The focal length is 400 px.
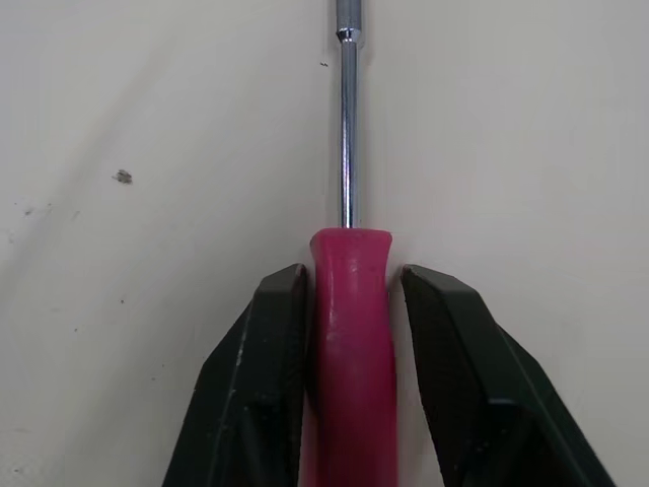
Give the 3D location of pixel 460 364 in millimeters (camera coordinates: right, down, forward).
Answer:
(22, 19, 64)

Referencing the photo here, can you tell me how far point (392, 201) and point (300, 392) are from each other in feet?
0.170

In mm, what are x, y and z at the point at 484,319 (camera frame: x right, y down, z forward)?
(28, 13, 70)

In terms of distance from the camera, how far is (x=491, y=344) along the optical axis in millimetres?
65

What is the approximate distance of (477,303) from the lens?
0.240ft

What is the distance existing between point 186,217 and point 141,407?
0.046 meters

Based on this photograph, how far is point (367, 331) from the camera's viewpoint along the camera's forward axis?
0.085 metres

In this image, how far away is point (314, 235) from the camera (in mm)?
94

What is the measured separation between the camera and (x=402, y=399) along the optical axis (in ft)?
0.321

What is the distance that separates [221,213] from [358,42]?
0.060 m

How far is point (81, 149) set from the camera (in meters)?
0.102

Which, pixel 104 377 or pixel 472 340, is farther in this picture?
pixel 104 377

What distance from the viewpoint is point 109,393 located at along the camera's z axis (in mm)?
91

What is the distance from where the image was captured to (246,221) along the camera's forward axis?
10.0 centimetres

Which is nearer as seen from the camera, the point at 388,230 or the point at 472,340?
the point at 472,340

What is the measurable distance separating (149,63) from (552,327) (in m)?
0.125

